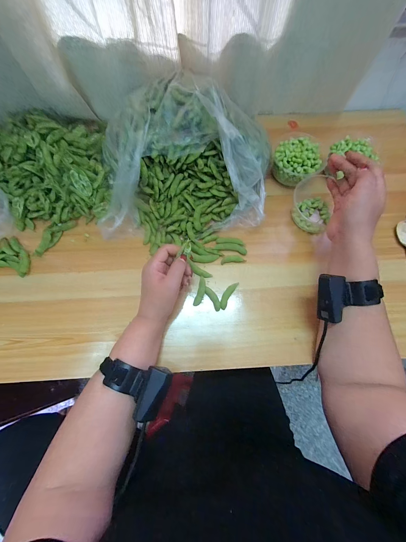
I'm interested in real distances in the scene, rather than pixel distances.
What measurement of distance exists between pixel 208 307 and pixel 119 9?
555 millimetres

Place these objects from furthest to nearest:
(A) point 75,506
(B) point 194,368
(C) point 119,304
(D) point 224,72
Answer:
(D) point 224,72 → (C) point 119,304 → (B) point 194,368 → (A) point 75,506

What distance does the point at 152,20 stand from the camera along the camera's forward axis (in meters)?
0.381

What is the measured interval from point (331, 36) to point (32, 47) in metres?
0.559

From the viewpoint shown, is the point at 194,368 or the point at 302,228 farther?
the point at 302,228

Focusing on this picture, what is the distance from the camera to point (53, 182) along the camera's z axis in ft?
1.445

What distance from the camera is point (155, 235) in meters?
0.435

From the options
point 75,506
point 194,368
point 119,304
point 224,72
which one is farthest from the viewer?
point 224,72

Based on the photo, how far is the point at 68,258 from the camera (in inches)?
17.06

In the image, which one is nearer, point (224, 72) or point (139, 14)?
point (139, 14)

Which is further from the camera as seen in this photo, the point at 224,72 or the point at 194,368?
the point at 224,72

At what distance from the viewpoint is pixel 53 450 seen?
10.30 inches

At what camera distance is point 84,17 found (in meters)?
0.391

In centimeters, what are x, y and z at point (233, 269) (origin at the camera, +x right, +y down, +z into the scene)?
(6.0, -0.3, 42.6)

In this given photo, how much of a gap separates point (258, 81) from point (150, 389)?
0.651m

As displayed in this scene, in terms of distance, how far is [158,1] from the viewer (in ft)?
1.164

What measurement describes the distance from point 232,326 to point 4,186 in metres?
0.546

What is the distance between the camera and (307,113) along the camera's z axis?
57.8cm

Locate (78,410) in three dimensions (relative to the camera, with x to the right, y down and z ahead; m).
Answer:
(-0.161, 0.180, 0.281)

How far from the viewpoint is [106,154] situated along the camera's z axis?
44.9 cm

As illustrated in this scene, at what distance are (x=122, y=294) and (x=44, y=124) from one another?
39.5 centimetres

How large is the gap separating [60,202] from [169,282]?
0.994 ft

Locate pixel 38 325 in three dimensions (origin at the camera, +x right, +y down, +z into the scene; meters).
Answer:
(-0.299, 0.099, 0.397)
